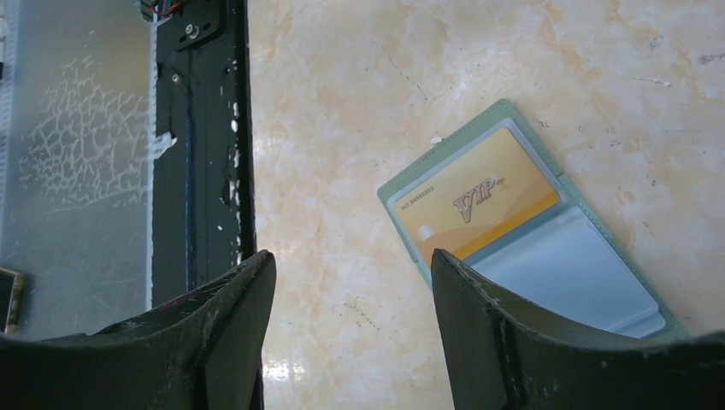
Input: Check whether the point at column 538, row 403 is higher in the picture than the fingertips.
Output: no
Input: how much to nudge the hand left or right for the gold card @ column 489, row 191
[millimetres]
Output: right 79 mm
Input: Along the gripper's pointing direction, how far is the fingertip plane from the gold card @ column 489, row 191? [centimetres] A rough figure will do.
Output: 7 cm
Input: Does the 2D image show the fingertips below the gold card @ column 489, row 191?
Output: yes
